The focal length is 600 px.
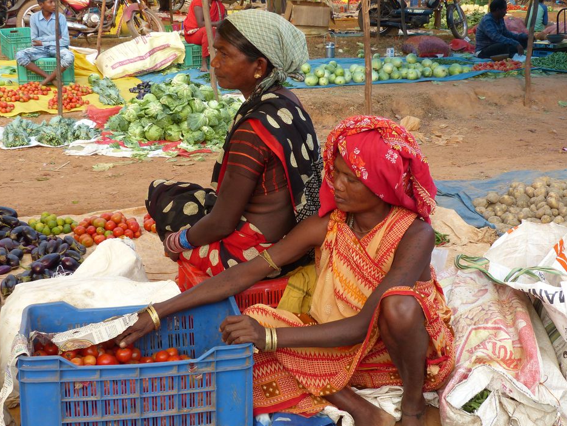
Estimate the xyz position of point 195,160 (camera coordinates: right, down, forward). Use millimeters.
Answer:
(-924, -549, 6267)

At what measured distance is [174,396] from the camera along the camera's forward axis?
1.94 meters

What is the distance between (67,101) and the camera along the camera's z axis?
778 centimetres

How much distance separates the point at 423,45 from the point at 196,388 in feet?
31.2

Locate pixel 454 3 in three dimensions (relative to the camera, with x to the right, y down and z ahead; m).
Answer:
(3.79, -4.63, 13.30)

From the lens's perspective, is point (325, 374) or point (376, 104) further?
point (376, 104)

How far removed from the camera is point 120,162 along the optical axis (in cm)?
616

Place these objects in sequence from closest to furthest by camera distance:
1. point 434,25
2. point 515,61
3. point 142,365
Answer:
point 142,365 → point 515,61 → point 434,25

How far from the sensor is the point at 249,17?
2.57 metres

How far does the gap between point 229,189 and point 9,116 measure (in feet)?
19.3

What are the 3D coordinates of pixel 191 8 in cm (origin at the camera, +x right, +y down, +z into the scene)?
(-150, -331, 975)

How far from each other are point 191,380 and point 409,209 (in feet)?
3.27

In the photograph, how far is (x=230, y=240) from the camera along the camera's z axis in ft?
8.82

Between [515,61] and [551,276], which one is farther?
[515,61]

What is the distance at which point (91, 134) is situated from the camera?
22.5 ft

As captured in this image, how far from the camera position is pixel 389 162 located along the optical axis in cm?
210

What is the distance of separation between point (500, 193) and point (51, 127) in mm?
4865

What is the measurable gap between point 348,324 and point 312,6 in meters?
10.7

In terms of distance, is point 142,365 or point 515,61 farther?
point 515,61

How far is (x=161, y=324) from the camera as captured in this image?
237 centimetres

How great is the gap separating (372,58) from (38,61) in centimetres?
507

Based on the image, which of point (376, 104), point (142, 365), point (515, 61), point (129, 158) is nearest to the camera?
point (142, 365)

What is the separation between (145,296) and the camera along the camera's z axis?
2534mm
